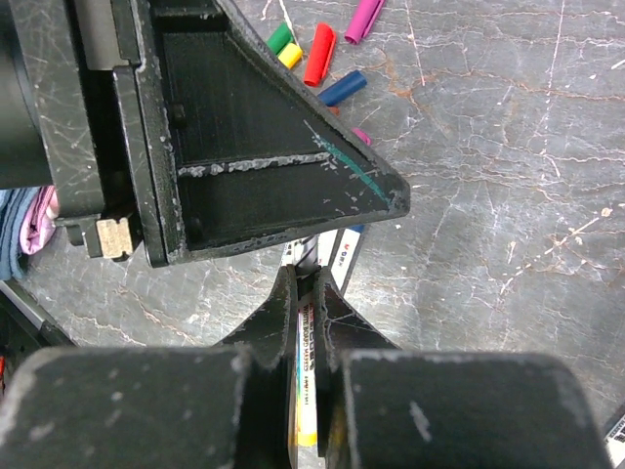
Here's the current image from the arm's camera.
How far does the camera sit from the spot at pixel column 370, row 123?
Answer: ~252 mm
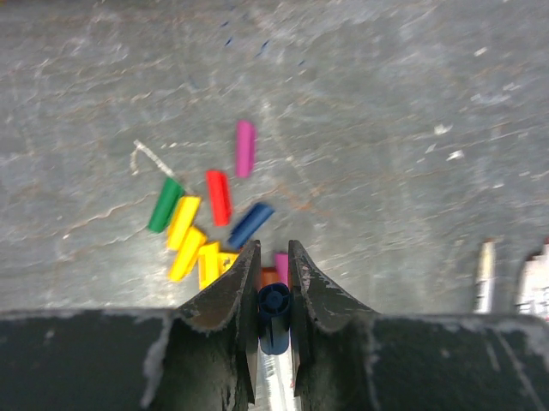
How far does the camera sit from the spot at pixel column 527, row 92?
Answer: ~281 mm
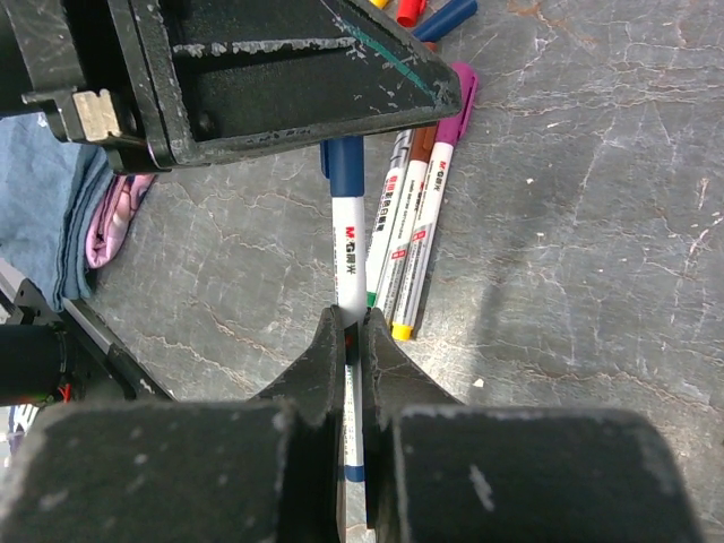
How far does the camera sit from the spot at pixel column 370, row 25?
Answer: ~119 mm
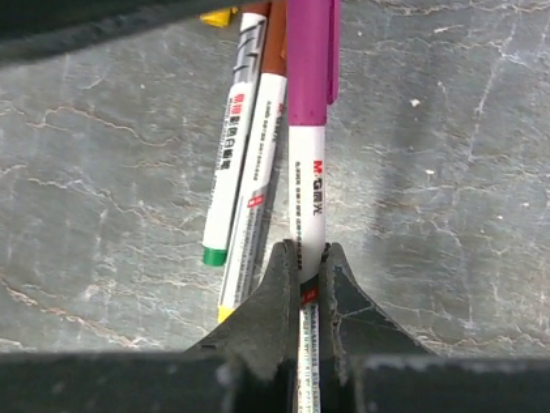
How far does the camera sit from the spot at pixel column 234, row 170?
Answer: ~199 mm
